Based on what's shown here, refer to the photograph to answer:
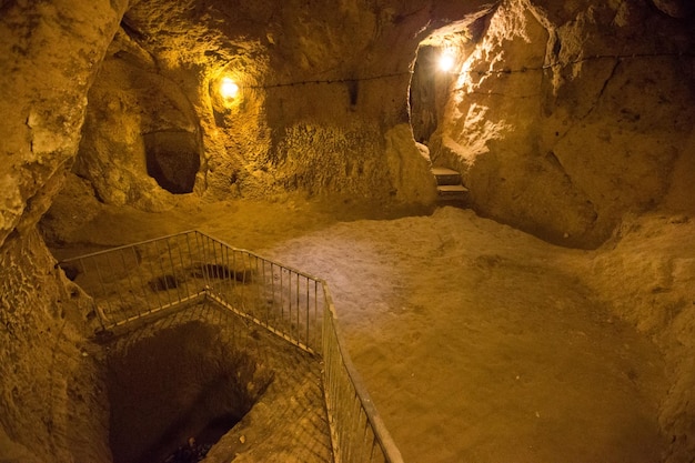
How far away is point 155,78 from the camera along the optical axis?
8281mm

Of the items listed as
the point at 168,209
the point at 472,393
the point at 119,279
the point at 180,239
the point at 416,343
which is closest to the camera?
the point at 472,393

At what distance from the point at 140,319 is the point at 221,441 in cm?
257

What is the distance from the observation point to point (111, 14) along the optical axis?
360 cm

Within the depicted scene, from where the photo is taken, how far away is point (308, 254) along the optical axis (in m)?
7.06

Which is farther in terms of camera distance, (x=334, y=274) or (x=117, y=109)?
(x=117, y=109)

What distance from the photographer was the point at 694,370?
3.60 meters

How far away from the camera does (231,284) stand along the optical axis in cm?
603

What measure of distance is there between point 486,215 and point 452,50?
17.3 feet

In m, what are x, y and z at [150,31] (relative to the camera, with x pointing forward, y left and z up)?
(7.28, 4.06, 4.11)

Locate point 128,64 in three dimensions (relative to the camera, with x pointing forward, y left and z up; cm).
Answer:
(801, 496, 377)

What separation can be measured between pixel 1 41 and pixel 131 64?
5.97 metres

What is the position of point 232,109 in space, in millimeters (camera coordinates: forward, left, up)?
(8828, 2868, 3048)

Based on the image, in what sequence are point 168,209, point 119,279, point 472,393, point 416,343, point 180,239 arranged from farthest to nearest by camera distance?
point 168,209 > point 180,239 > point 119,279 > point 416,343 > point 472,393

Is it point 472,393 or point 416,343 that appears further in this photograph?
point 416,343

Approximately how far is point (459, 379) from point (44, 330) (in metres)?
4.94

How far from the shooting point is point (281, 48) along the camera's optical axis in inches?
326

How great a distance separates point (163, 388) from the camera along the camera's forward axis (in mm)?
5469

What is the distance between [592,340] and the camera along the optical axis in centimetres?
464

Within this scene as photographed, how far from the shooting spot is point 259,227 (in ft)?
27.3

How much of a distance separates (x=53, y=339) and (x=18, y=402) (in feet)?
3.58

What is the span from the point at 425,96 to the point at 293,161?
220 inches

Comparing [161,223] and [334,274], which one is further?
[161,223]
